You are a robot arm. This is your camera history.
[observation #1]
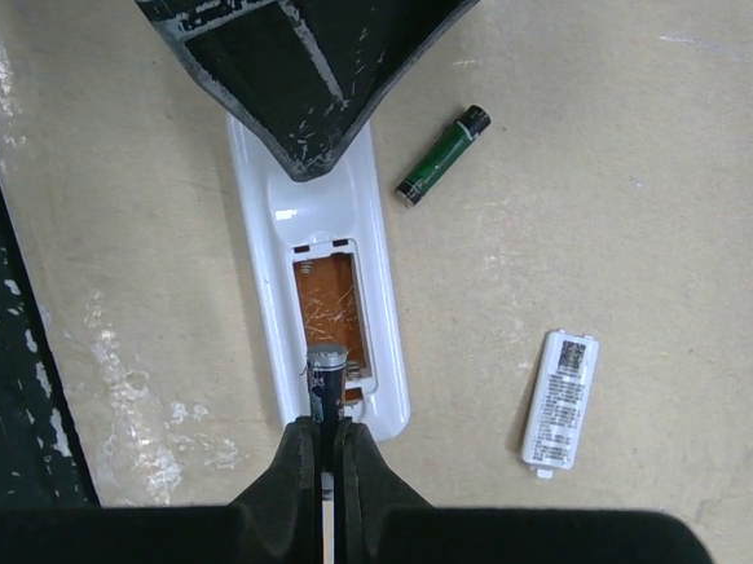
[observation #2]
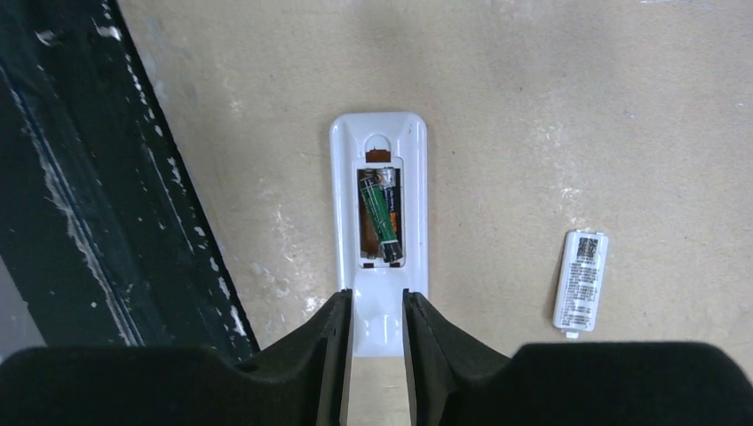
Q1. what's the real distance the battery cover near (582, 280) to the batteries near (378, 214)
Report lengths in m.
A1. ~0.123 meters

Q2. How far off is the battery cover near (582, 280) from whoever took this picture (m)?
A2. ~0.218 meters

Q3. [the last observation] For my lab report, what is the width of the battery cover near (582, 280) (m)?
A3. ~0.025 meters

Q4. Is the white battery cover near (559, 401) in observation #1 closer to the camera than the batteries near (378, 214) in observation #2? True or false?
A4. false

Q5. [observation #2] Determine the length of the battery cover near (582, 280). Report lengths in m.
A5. ~0.058 meters

